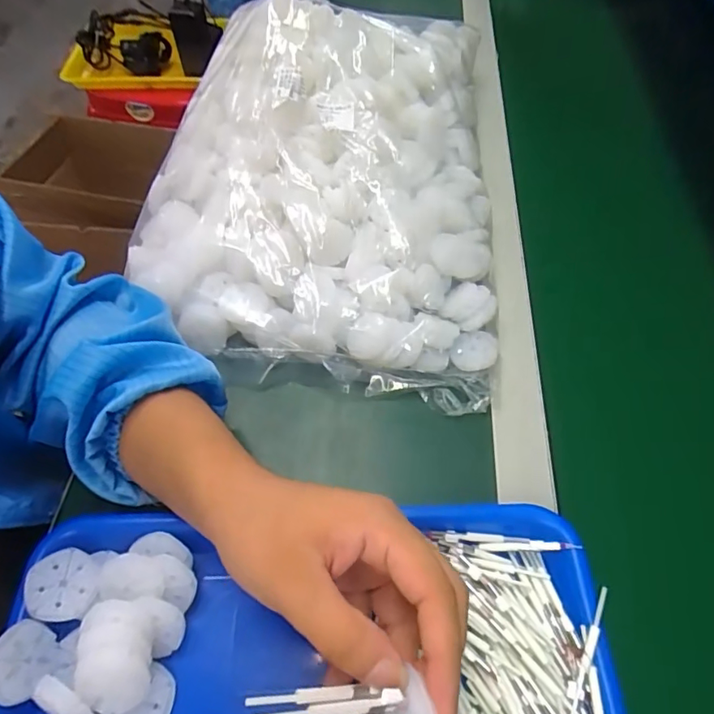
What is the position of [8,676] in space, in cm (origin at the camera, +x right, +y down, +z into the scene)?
(-18.0, 16.5, 26.6)

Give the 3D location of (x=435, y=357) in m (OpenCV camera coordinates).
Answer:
(0.060, 0.000, 0.393)

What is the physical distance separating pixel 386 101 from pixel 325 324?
0.804 feet

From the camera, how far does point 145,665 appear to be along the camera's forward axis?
0.271 metres

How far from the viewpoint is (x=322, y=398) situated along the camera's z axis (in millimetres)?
401

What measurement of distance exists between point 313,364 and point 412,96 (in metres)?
0.295

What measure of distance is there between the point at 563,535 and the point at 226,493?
0.203 meters

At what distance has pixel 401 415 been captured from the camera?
39.8 cm

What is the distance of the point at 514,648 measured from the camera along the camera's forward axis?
284mm

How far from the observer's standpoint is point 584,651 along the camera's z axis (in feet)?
0.917

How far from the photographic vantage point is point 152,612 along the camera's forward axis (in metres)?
0.287

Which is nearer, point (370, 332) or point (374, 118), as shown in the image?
point (370, 332)

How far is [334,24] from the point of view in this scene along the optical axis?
20.48 inches

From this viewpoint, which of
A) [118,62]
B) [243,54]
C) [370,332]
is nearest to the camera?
[370,332]

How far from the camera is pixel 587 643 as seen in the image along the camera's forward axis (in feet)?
0.922

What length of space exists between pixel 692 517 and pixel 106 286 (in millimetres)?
787

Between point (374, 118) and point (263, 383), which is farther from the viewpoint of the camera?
point (374, 118)

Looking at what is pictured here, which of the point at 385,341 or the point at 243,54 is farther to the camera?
the point at 243,54

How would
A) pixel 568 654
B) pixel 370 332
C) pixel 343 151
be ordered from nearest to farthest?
pixel 568 654 < pixel 370 332 < pixel 343 151

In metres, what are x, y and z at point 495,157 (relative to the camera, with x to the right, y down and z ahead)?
(0.143, -0.206, 0.527)

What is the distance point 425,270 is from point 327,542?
25.6 cm

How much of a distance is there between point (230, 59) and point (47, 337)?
1.121ft

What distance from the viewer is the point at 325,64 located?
0.497 meters
